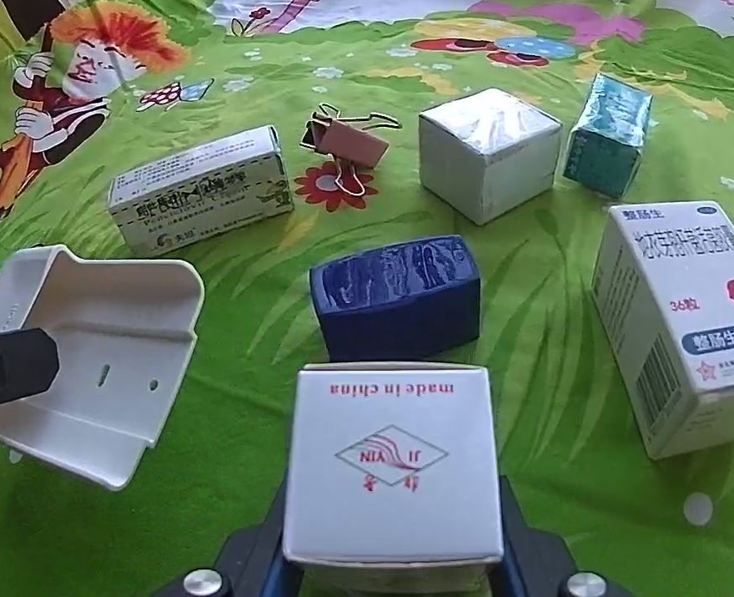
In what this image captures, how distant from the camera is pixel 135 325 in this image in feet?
0.461

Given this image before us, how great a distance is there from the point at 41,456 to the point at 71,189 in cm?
21.5

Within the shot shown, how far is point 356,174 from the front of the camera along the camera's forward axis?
0.231 meters

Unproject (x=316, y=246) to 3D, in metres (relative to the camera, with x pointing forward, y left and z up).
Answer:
(0.201, 0.020, 0.021)

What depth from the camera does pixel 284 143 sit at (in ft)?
0.842

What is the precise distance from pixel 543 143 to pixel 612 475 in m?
0.125

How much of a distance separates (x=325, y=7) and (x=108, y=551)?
1.450 feet

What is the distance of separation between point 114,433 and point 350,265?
0.083 m

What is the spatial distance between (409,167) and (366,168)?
20mm

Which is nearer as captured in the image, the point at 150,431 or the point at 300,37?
the point at 150,431

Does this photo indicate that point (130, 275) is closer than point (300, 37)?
Yes

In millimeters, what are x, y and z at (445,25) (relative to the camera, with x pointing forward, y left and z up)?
(356, -57, 214)

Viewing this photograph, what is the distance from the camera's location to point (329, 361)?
0.166m

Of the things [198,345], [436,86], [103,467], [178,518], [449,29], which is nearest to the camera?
[103,467]

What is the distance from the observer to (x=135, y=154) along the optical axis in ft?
0.919

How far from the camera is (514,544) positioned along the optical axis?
3.28 inches

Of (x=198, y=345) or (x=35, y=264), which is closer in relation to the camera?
(x=35, y=264)

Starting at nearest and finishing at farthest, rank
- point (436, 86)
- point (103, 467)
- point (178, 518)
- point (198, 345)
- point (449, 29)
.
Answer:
point (103, 467), point (178, 518), point (198, 345), point (436, 86), point (449, 29)

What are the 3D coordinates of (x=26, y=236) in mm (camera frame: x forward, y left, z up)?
(249, 197, 41)

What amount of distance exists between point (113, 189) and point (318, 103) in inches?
5.26

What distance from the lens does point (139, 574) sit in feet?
0.410

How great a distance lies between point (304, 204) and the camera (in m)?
0.220

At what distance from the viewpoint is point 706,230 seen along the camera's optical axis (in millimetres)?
128
